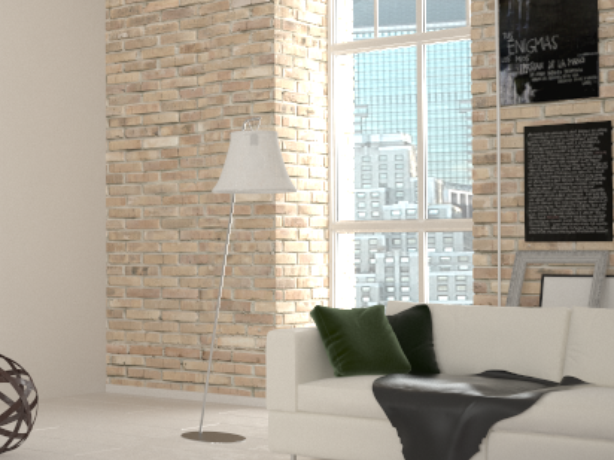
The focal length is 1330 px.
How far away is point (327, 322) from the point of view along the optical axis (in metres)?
6.63

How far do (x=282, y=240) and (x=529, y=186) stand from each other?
184cm

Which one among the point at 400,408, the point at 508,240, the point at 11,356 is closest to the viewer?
the point at 400,408

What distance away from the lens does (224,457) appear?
22.4ft

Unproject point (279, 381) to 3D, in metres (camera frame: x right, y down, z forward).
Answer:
(-0.14, 0.74, 6.52)

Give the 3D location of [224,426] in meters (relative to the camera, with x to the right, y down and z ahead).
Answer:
(-0.50, 1.19, 8.06)

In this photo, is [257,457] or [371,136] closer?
[257,457]

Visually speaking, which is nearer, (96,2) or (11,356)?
(11,356)

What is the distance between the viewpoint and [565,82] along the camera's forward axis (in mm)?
7989

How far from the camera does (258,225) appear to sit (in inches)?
362

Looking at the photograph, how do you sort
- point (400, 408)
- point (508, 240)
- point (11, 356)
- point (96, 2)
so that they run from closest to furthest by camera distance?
point (400, 408) → point (508, 240) → point (11, 356) → point (96, 2)

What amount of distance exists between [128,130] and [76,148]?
0.42 meters

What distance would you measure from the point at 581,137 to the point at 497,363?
5.94 ft

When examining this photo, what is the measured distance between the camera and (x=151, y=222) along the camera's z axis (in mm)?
9730

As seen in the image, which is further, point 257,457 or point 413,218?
point 413,218

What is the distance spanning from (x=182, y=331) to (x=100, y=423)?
5.21 feet

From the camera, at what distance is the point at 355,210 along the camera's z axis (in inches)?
378

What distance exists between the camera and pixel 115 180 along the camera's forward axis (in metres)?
9.93

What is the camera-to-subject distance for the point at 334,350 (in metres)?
6.55

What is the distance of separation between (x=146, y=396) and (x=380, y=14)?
3197 mm

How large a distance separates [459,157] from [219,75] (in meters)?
1.73

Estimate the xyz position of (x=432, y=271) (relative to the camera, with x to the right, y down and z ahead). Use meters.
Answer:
(0.83, 0.28, 9.26)

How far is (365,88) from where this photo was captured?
9.56 metres
